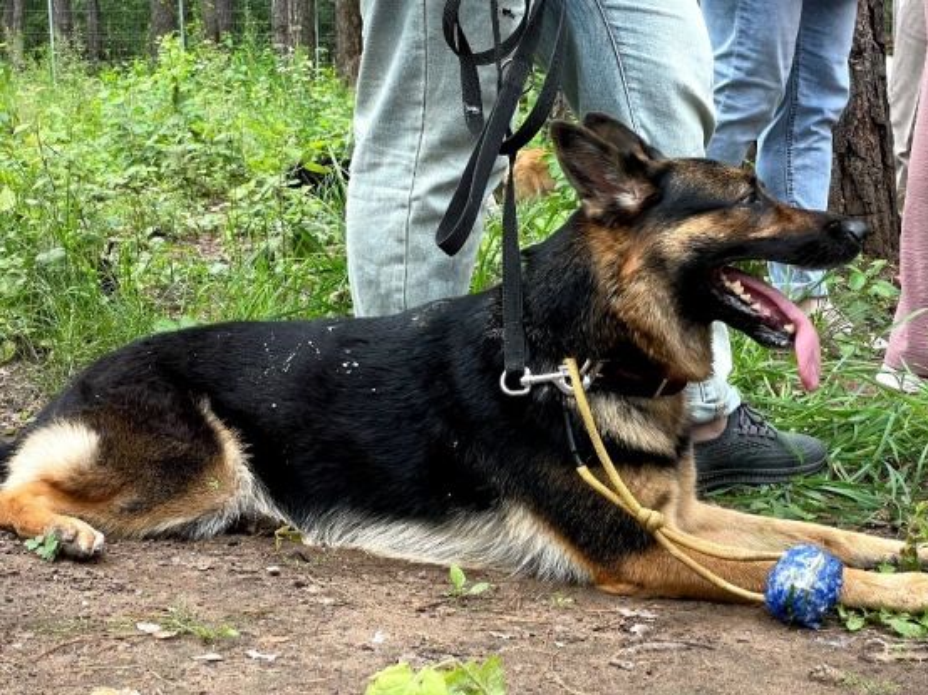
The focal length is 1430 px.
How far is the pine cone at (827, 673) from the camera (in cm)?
312.3
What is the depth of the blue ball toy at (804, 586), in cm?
347.1
